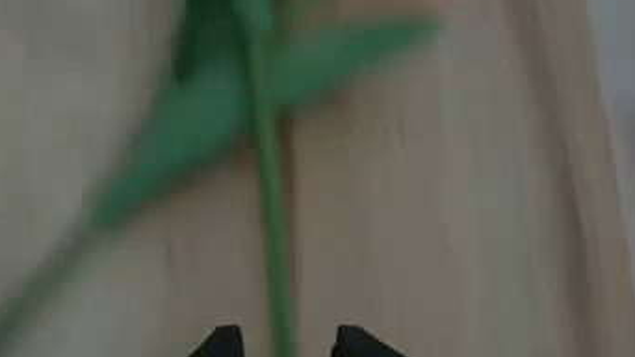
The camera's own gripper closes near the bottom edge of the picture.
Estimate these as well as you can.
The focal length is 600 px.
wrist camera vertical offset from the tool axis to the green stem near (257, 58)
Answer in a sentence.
The vertical component of the green stem near (257, 58)'s offset from the gripper axis, in the wrist image, is 0.047 meters up.

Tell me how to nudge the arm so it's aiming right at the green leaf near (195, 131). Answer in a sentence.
In the wrist camera view, aligning the jaws with the green leaf near (195, 131) takes a move of 0.020 meters left and 0.031 meters up.

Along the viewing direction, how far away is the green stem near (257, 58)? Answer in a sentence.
Seen from the camera, the green stem near (257, 58) lies at a depth of 0.147 meters.

